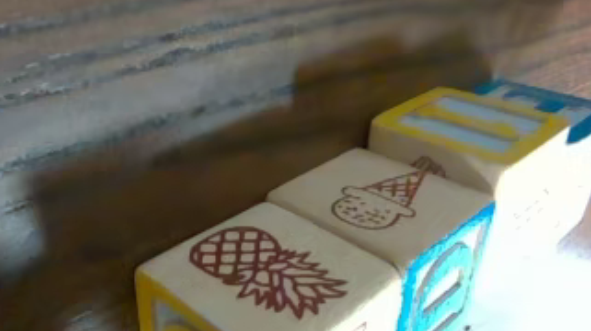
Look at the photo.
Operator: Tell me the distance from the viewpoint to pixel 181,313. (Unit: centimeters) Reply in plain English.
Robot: The scene depth at pixel 181,313 is 8.8 cm.
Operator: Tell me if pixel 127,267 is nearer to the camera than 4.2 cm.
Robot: No
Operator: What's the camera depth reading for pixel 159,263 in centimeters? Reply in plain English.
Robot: The photo places pixel 159,263 at a depth of 9.4 cm.
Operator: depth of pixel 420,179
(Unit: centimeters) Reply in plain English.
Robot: From where the picture was taken, pixel 420,179 is about 12.3 cm away.
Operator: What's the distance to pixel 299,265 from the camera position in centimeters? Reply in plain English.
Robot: The camera is separated from pixel 299,265 by 9.7 cm.
